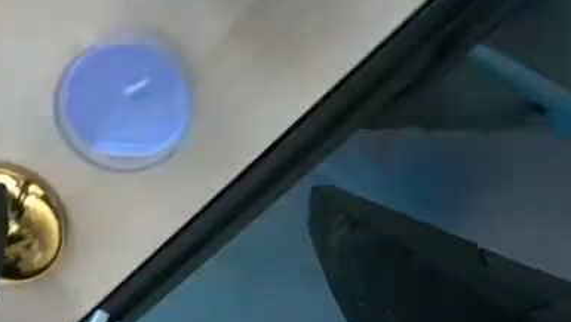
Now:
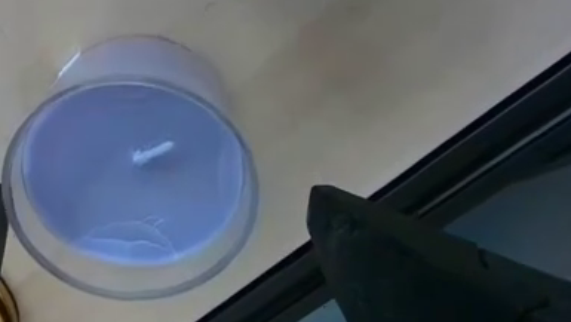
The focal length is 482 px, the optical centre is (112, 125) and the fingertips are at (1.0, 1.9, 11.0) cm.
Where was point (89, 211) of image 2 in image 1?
[101, 126]
